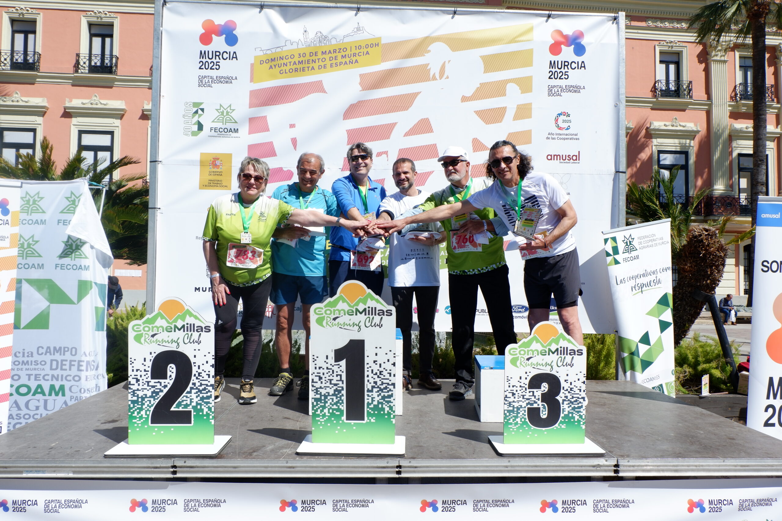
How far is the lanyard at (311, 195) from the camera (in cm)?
355.0
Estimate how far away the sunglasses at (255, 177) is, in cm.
326.4
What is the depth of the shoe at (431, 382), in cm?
399.6
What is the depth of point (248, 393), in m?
3.403
